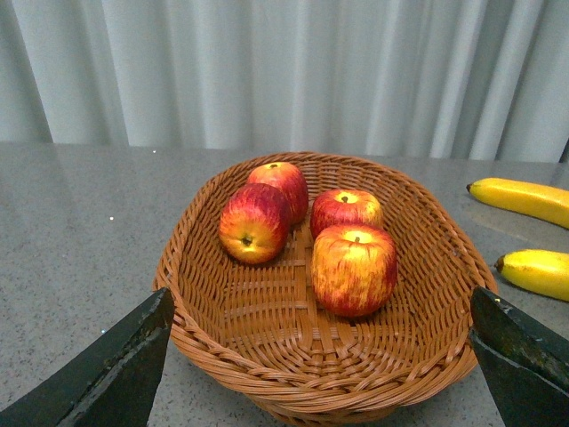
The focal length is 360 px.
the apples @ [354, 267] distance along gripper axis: 0.12 meters.
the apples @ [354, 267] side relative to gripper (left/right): Right.
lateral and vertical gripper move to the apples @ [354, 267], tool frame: 0.04 meters to the right, then 0.09 meters down.
